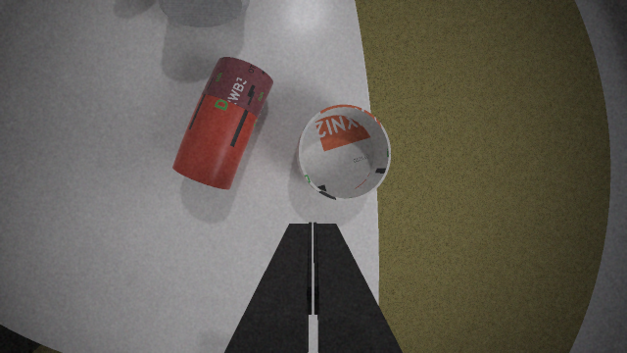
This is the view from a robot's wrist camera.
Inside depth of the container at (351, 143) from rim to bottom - 2 centimeters
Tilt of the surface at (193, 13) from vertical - 0 deg
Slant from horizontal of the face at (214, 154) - 20 deg
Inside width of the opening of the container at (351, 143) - 5 centimeters
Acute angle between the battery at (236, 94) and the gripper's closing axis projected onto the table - 68 deg
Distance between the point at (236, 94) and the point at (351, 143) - 7 centimeters
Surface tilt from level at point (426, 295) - 0 deg
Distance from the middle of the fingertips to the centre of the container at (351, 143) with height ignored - 4 centimeters
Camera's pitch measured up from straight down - 10 deg
